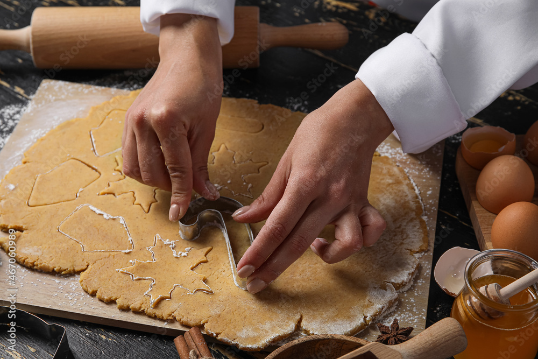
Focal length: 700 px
- At what distance from the camera does the cracked eggshell located at (486, 145) appear? Tell me briefly.
- Estimated at 27.2 inches.
- If I'm looking through this camera, how far away is the metal cookie cutter on table located at (212, 218)? Answer in a sentence.
- It's about 25.5 inches away.
- How far is the brown egg located at (504, 183) away from the cut star shape in dough located at (170, 270)? Answer in a sentence.
- That's roughly 12.1 inches.
- What's the z-distance of the cut star shape in dough located at (170, 270) from the camera? Answer in a sentence.
- It's about 24.2 inches away.
- Tell me the distance from the camera to the brown egg located at (504, 183). Tell me briefly.
- 24.7 inches or so.
- the depth at point (7, 156)? Tell me briefly.
- About 28.0 inches from the camera.
- How far into the scene is point (480, 152), counting from the camera? Tell me briefly.
- 26.3 inches, roughly.
